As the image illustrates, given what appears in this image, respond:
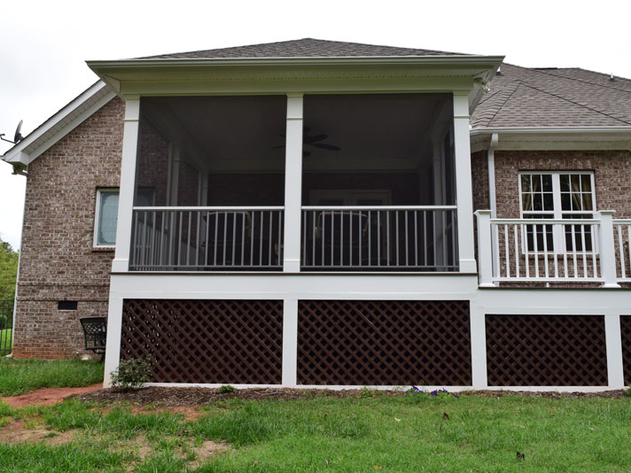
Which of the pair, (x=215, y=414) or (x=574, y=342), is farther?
(x=574, y=342)

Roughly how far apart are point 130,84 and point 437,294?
16.3ft

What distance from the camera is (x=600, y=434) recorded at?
13.5 feet

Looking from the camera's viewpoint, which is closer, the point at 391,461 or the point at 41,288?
the point at 391,461

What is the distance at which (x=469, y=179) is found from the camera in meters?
6.52

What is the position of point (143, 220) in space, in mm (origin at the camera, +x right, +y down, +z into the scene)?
(-2386, -227, 7041)

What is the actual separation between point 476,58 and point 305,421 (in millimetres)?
4779

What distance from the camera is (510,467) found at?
342 cm

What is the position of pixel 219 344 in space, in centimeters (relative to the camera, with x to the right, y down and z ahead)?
(-121, 136, 640)

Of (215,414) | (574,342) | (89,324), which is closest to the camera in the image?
(215,414)

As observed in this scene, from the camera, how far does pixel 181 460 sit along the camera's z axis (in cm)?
357

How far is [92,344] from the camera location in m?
9.29

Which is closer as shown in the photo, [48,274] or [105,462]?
[105,462]

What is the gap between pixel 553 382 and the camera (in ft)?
19.9

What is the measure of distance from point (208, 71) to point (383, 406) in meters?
4.73

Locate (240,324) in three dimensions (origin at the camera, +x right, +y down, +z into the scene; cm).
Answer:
(-97, 114, 657)

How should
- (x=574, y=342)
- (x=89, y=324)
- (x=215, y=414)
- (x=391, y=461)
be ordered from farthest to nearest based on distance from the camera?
(x=89, y=324)
(x=574, y=342)
(x=215, y=414)
(x=391, y=461)

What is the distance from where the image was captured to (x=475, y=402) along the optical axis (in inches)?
211

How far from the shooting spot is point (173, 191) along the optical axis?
857cm

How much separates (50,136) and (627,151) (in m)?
10.9

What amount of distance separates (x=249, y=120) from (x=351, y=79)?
2.48 meters

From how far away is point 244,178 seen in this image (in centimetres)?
1098

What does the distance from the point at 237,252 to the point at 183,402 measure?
358cm
